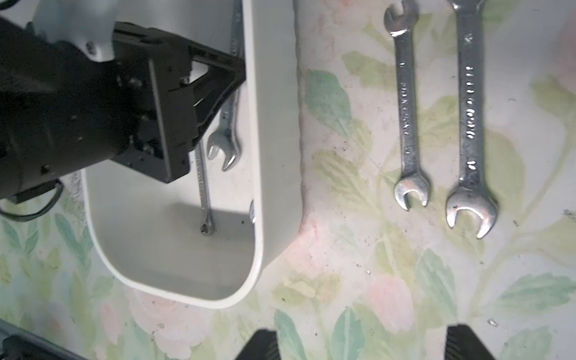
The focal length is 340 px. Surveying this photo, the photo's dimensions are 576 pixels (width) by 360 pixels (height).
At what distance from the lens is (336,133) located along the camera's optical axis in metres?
0.239

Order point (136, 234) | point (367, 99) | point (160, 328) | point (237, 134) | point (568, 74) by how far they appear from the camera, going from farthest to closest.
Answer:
point (160, 328) → point (136, 234) → point (237, 134) → point (367, 99) → point (568, 74)

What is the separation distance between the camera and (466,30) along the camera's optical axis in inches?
6.96

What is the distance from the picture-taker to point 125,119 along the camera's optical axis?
0.192 meters

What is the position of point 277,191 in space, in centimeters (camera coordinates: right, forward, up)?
(-0.5, 21.8, -0.6)

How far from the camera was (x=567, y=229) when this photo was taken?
0.171 metres

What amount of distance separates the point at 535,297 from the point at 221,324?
25.7 centimetres

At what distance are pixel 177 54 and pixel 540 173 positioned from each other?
20.5 cm

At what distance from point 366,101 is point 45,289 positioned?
18.62 inches

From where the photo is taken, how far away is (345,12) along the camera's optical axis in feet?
0.716

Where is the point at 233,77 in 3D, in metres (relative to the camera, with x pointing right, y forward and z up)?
(-0.034, 0.227, 0.063)

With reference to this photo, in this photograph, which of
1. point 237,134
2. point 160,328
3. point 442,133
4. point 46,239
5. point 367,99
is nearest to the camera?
point 442,133

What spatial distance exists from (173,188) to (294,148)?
0.466 feet

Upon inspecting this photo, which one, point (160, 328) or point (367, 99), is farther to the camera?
point (160, 328)

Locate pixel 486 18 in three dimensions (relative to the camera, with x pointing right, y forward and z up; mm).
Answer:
(114, 172, 87)

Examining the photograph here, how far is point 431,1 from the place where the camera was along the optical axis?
0.614 feet

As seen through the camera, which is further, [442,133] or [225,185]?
[225,185]

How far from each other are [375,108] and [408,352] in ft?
0.521

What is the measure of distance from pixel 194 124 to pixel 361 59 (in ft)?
0.366

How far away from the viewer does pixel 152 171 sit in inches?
8.05

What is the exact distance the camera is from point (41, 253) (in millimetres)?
491

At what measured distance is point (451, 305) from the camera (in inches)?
8.51
